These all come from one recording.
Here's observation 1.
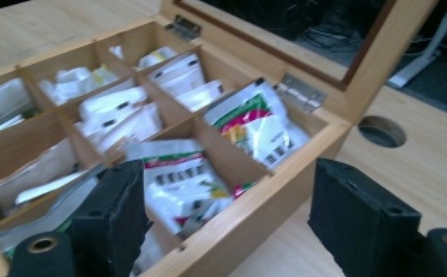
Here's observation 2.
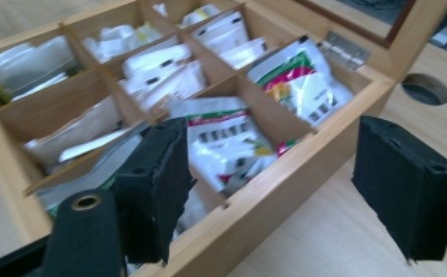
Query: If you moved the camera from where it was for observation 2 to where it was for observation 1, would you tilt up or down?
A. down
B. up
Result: B.
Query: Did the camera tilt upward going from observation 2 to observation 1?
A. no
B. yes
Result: B.
